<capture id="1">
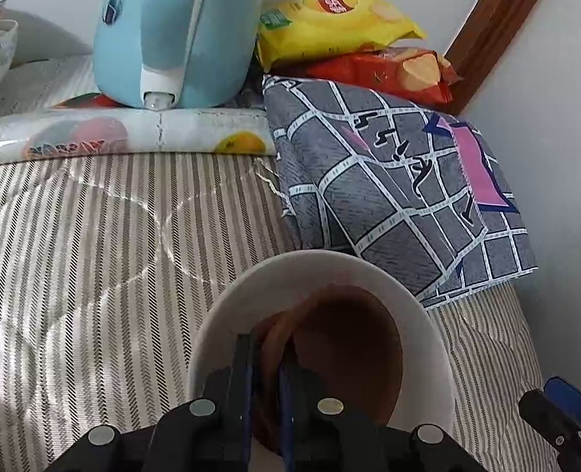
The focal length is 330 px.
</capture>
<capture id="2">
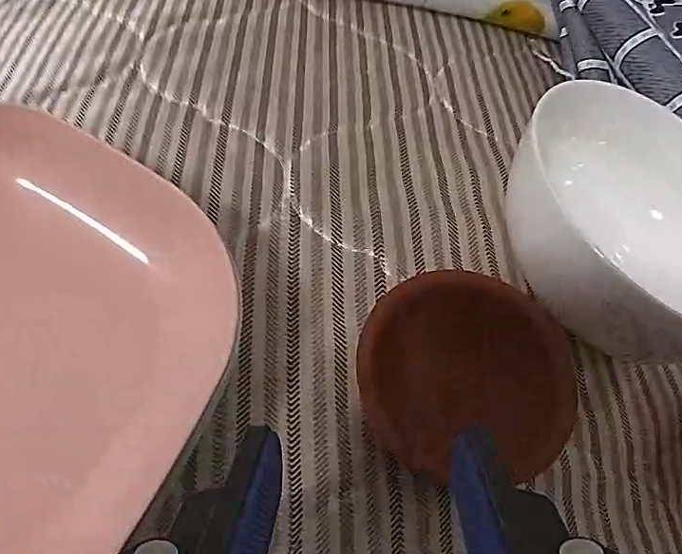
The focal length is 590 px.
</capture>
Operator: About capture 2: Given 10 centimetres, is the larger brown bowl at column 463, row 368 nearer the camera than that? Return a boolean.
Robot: False
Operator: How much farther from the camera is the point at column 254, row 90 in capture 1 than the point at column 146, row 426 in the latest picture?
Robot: 13.6 centimetres
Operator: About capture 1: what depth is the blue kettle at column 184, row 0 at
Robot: 13.0 centimetres
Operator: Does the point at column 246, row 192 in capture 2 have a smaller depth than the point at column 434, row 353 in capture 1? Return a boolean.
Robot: False
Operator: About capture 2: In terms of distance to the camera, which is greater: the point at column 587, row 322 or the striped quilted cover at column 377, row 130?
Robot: The striped quilted cover at column 377, row 130
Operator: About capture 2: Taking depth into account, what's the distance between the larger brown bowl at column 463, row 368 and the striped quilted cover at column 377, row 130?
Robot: 12.2 centimetres
